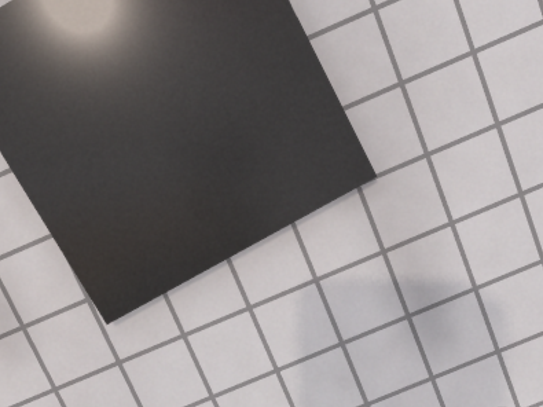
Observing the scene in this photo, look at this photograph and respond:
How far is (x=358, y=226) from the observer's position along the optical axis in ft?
0.474

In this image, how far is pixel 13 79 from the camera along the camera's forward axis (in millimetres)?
128

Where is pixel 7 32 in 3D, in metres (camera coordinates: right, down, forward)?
(-0.064, -0.041, 0.128)

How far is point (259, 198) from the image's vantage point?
136 millimetres

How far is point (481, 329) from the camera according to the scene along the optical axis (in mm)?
150

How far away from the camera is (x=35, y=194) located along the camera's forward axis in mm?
131

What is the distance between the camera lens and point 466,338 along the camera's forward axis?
0.492 ft

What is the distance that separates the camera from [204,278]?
141mm

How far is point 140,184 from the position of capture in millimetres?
133

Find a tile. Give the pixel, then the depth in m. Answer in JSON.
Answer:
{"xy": [160, 106], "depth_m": 0.132}
